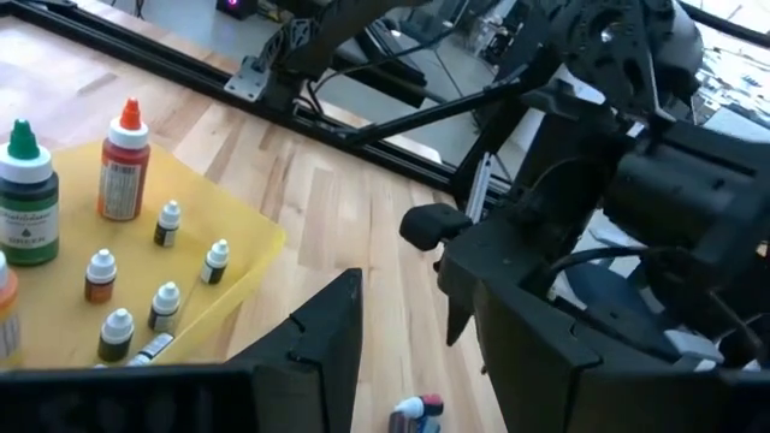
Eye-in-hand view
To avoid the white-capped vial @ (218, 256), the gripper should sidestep right.
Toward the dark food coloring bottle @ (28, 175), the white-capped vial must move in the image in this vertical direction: up.
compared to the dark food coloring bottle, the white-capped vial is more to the right in this shot.
